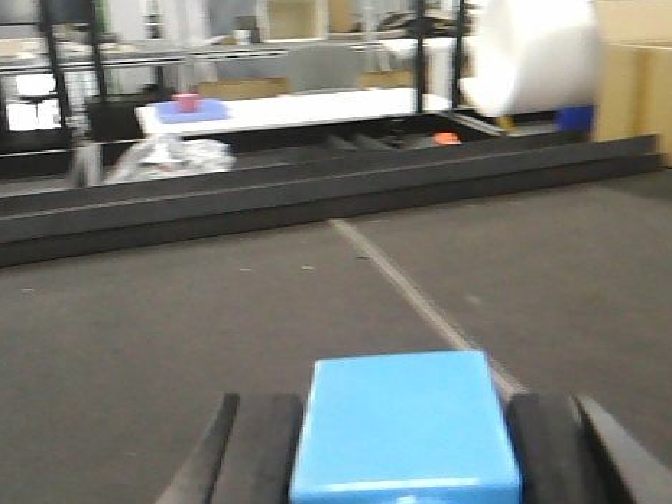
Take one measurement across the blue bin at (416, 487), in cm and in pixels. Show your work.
Real span ≈ 2.7 cm
Edges: (291, 487), (519, 487)
Span in the image = 519 − 291 = 228 px
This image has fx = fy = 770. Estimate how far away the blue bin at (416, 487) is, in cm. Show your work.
Depth = focal length × real span / span in the image = 770 × 2.7 / 228 = 9.1 cm
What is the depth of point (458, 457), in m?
0.10
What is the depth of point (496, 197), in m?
1.47
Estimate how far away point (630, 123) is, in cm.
163.9
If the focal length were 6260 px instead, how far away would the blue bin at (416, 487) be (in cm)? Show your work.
Depth = focal length × real span / span in the image = 6260 × 2.7 / 228 = 74.1 cm
